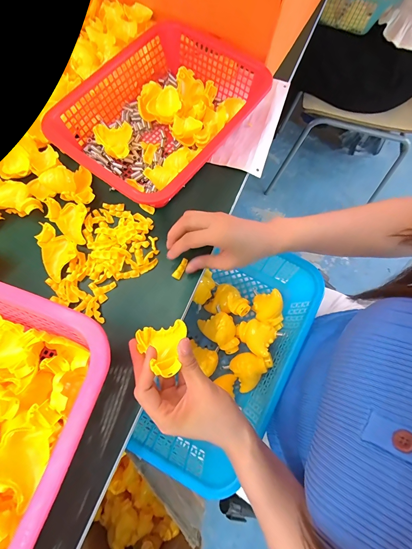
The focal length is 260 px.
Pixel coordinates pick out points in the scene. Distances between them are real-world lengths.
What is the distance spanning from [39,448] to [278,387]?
0.299 metres

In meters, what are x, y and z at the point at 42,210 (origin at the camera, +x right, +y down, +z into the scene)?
(-0.240, -0.093, 0.384)

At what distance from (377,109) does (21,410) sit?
3.680 ft

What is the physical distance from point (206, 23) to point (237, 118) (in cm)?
15.7

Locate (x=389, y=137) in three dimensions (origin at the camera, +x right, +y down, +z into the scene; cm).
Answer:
(61.8, -46.0, 88.1)

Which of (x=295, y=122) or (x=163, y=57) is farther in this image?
(x=295, y=122)

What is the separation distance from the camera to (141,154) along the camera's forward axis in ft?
1.352

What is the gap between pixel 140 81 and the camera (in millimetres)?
432

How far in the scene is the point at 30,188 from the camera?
381mm

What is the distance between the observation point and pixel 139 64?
1.367ft

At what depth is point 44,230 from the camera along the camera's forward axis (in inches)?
13.82

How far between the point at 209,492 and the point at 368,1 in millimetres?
1008

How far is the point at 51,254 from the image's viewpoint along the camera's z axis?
0.362 meters

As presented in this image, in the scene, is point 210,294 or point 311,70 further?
point 311,70

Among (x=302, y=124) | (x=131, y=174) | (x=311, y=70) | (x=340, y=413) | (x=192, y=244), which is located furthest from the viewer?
(x=302, y=124)

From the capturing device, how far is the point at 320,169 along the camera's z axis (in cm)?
134.4

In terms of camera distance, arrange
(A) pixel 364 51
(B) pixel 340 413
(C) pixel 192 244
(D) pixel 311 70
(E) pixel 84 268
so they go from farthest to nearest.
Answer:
(D) pixel 311 70, (A) pixel 364 51, (E) pixel 84 268, (C) pixel 192 244, (B) pixel 340 413

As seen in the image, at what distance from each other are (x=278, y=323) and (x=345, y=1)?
0.781 metres

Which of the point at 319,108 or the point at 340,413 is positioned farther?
the point at 319,108

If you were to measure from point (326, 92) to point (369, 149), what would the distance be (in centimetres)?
56.6

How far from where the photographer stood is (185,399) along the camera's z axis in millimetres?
256

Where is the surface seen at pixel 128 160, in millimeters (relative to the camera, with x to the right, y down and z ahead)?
(-122, -179, 410)

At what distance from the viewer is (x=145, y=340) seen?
11.48 inches
